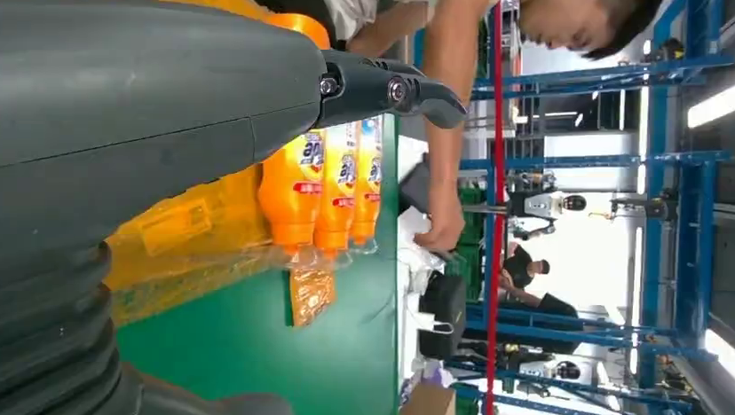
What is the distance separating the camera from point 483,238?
241.7 cm

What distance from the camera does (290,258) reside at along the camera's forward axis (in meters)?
0.513

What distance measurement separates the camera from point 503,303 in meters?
2.755

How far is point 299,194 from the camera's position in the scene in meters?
0.446

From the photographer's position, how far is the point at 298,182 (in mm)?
442

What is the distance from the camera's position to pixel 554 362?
334.3 centimetres

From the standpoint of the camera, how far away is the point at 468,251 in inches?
95.76
